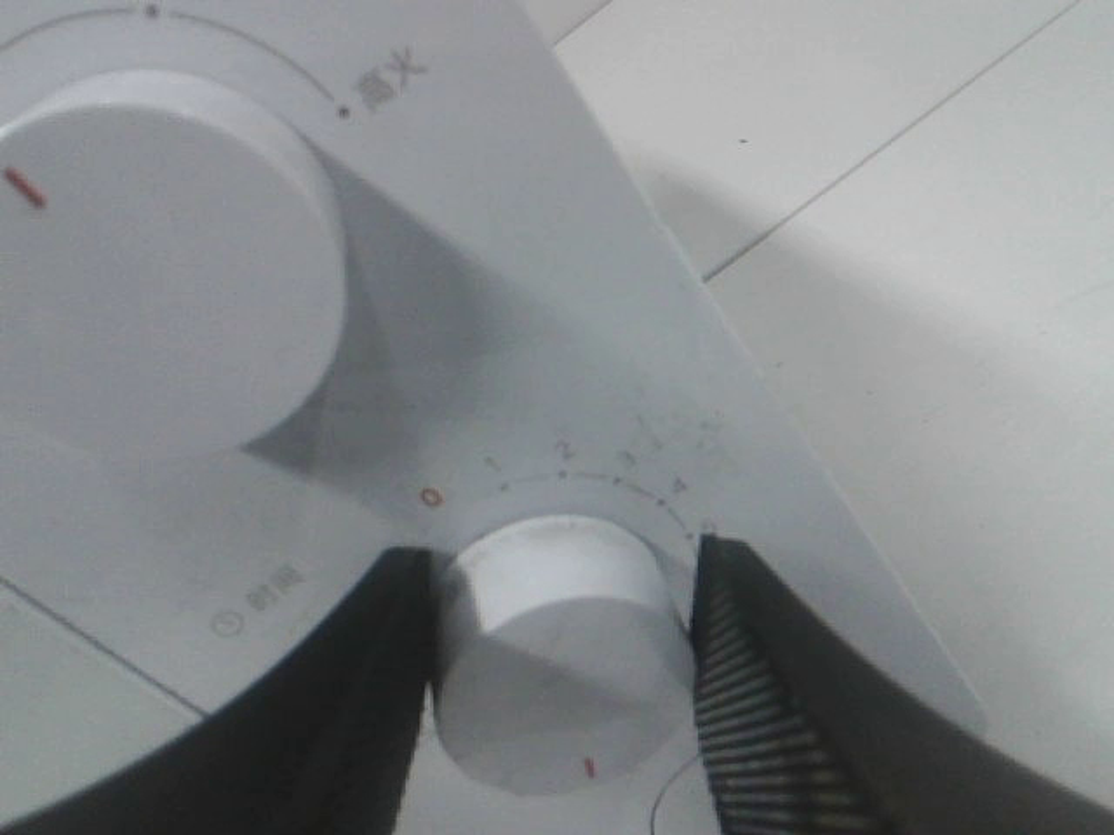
### The timer knob less wide than 70 mm? (Y/N)
Y

